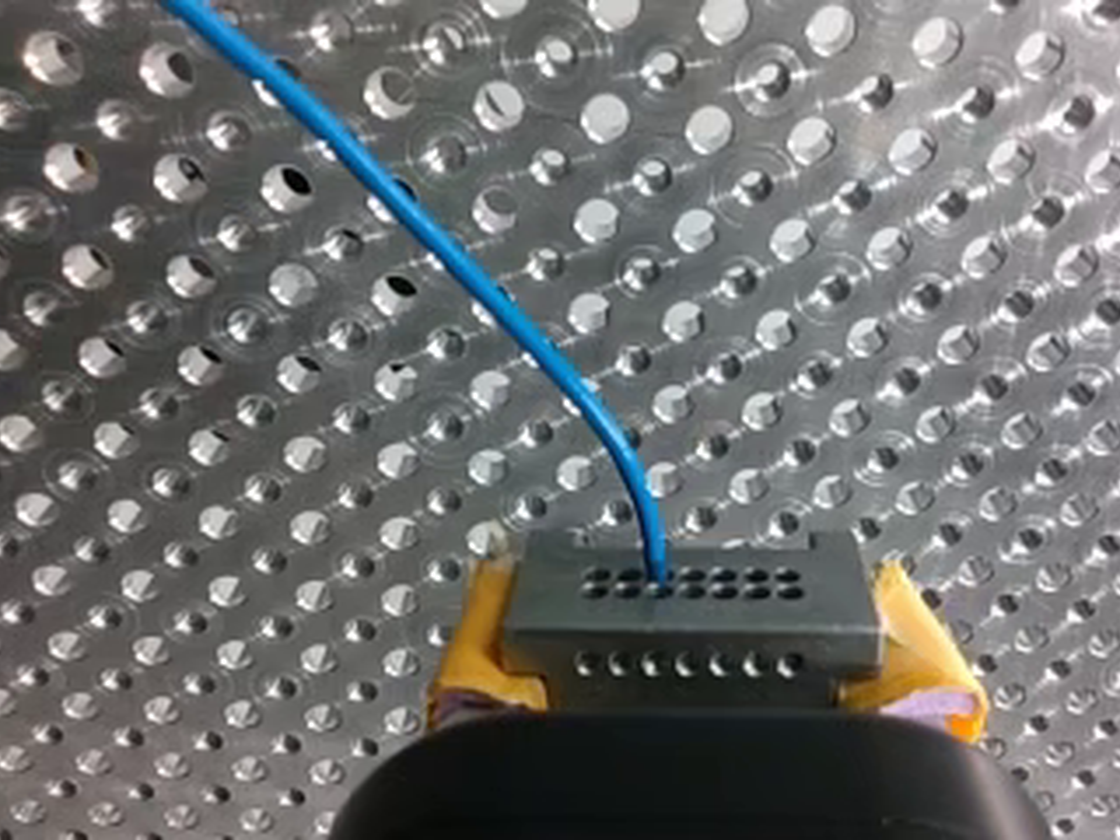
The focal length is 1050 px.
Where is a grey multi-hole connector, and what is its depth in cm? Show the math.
Position in the image: (747, 635)
Opposite edges: (505, 621), (876, 621)
Size in pixels = 876 - 505 = 371 px
True size ≈ 4.0 cm
Depth = focal length * true size / size in pixels = 1050 * 4.0 / 371 = 11.3 cm
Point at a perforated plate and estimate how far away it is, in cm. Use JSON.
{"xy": [957, 257], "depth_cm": 21.9}
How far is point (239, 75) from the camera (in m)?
0.20
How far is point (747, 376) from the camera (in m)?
0.23
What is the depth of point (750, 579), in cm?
12.3
